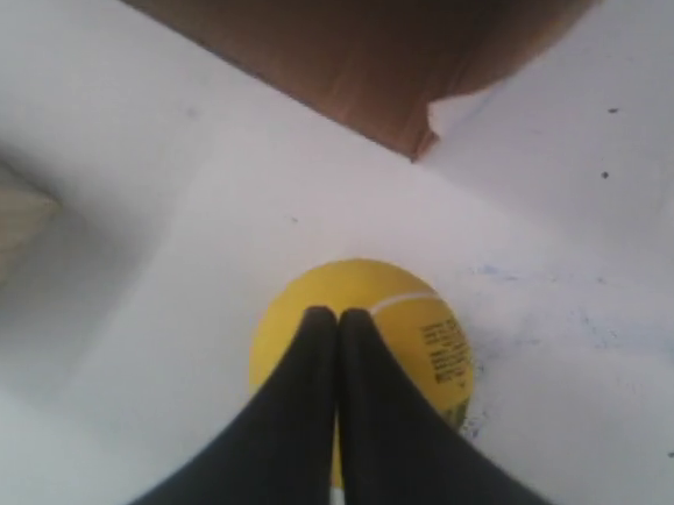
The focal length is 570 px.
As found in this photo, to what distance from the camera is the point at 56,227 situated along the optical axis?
183 mm

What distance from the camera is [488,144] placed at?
185mm

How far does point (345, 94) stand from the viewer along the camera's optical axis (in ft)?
0.608

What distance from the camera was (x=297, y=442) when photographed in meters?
0.076

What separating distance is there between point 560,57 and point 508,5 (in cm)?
2.5

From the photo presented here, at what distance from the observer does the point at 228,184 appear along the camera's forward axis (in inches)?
7.29

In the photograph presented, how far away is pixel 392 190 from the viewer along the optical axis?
18.4 centimetres

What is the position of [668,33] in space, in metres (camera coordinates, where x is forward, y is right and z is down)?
(0.189, 0.110, -0.073)

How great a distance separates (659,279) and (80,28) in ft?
0.668

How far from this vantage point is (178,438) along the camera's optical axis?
0.178 meters

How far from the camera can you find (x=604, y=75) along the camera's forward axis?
0.187 m

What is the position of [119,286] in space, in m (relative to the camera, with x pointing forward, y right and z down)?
(0.183, -0.069, 0.011)

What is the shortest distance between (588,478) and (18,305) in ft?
0.595

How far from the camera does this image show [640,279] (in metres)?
0.182

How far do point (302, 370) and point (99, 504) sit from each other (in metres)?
0.119

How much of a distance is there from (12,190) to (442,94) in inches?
5.25

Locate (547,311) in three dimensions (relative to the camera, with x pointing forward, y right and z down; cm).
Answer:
(18.1, 6.6, 1.8)

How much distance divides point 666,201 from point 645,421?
0.069 metres
